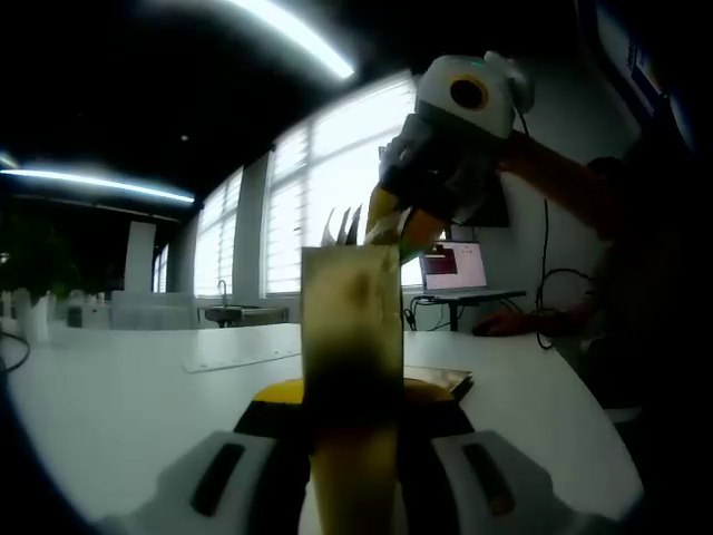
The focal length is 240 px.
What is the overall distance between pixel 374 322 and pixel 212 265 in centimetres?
411.9

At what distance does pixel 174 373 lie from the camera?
304mm

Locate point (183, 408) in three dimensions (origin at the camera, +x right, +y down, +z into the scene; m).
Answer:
(-0.226, 0.171, 0.201)

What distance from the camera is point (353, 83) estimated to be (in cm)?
193.8

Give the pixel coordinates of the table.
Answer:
(123, 390)

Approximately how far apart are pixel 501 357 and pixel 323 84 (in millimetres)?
2815

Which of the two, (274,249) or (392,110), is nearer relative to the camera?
(392,110)

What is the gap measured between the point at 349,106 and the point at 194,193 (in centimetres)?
377.1

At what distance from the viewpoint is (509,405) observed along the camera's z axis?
0.210 meters

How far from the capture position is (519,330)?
0.537m

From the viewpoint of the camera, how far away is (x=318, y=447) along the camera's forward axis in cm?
7.4

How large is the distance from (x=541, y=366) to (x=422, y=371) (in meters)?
0.220

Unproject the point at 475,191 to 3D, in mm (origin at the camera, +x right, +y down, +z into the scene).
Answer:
(83, -60, 148)

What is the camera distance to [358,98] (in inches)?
75.00

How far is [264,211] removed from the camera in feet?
8.362

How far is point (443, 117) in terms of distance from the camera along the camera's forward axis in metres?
0.133

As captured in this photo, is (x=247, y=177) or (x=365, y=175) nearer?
(x=365, y=175)

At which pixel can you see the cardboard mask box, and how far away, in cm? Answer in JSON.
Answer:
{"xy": [351, 323], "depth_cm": 8.0}

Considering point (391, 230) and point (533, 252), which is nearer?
point (391, 230)
